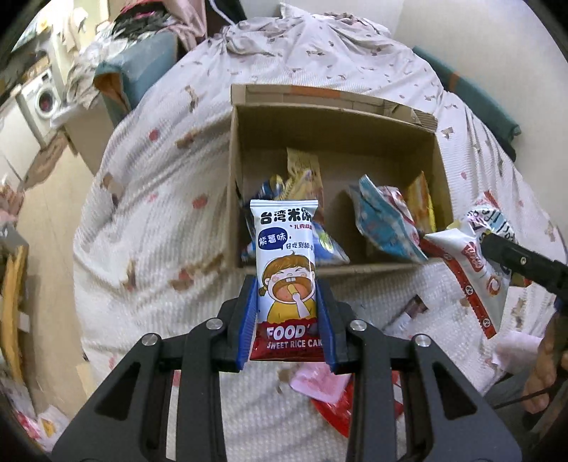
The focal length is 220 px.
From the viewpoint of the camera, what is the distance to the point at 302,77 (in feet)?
1.892

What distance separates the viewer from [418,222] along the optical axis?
0.788 feet

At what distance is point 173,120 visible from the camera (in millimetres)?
354

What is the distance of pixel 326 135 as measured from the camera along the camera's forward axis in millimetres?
276

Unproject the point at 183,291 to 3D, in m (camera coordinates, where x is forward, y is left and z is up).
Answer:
(0.240, 0.125, -0.077)

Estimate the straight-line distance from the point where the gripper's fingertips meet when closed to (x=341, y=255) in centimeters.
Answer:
11.1

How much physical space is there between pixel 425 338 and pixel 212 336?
0.260ft

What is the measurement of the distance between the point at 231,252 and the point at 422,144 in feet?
1.008

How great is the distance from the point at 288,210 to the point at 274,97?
32.5 cm

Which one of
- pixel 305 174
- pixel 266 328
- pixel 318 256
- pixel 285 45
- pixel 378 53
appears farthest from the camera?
pixel 378 53

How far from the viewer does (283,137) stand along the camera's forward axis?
28.0cm

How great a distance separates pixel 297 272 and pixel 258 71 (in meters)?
0.668

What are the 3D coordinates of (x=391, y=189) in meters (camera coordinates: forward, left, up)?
(0.230, -0.123, 0.045)

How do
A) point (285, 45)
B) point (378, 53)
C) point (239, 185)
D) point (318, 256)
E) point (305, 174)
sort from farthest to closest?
point (378, 53) > point (285, 45) > point (305, 174) > point (239, 185) > point (318, 256)

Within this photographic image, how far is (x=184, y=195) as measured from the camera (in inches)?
12.22

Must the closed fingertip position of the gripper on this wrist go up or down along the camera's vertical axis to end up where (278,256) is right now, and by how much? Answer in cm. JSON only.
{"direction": "up", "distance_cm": 2.0}

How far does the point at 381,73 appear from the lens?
73.3cm

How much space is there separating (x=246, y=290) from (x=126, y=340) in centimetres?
22.4

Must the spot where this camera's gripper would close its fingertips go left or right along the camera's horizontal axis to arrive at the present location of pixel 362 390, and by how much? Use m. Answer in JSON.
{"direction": "right", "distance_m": 0.022}

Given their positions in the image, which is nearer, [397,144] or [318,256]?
[318,256]

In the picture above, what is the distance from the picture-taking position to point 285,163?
0.312 meters

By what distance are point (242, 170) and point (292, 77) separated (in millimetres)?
481

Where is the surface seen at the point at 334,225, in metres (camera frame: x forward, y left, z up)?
(0.301, -0.070, 0.005)

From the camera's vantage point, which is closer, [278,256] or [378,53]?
[278,256]

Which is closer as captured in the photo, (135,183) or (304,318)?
(304,318)

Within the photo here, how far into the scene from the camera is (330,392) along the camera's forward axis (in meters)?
0.191

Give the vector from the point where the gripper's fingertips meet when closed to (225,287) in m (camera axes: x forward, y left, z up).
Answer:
(0.118, 0.071, -0.036)
